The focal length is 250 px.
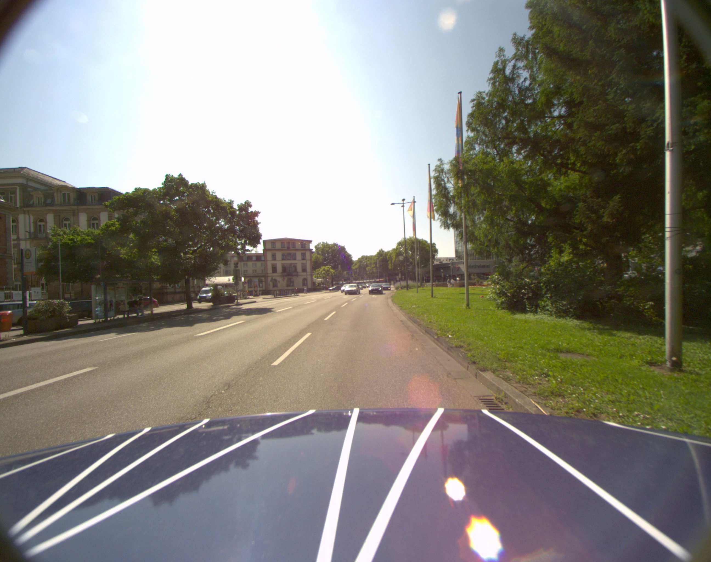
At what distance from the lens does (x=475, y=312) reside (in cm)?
1076

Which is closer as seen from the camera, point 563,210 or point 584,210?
point 584,210

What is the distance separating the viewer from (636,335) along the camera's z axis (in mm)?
6100

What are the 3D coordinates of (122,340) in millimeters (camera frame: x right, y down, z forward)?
(-8380, 2031, 8925)

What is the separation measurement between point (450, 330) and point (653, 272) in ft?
37.0

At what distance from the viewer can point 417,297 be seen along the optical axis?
20824 mm

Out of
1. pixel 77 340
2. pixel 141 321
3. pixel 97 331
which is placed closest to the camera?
pixel 77 340

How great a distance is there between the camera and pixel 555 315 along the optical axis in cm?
789

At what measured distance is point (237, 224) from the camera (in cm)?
2215

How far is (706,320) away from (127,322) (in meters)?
22.7

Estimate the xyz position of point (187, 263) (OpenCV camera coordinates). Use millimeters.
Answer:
(-12947, -1593, 19099)

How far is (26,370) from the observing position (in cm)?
575

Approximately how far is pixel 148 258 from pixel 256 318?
1578 cm

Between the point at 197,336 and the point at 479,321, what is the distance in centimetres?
978

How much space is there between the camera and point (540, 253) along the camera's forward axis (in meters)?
7.69

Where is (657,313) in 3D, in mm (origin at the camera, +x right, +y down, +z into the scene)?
(8101, 803, 6718)

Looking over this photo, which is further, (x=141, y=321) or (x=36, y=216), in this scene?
(x=36, y=216)

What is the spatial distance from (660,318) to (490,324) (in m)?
4.41

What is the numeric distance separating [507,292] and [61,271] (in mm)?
41489

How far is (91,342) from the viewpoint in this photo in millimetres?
9101

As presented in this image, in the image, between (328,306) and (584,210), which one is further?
(328,306)

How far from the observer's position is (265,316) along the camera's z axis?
43.8 ft

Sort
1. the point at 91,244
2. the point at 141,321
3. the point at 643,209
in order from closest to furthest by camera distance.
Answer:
the point at 643,209 < the point at 141,321 < the point at 91,244
